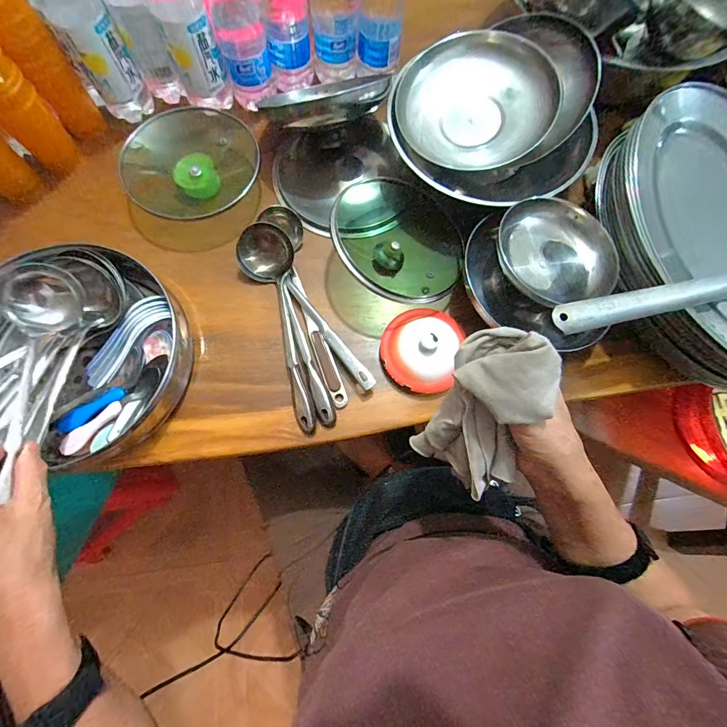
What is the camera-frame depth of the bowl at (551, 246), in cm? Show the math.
Opposite edges: (497, 255), (618, 255)
True size across the view ≈ 13.6 cm
Size in the image = 618 - 497 = 121 px
Focal length ≈ 370 px
Distance = focal length * true size / size in the image = 370 * 13.6 / 121 = 41.6 cm
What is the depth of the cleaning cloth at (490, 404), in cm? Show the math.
Opposite edges: (544, 336), (461, 481)
True size across the view ≈ 13.7 cm
Size in the image = sqrt((544 - 461)^2 + (481 - 336)^2) = 167 px
Distance = focal length * true size / size in the image = 370 * 13.7 / 167 = 30.4 cm
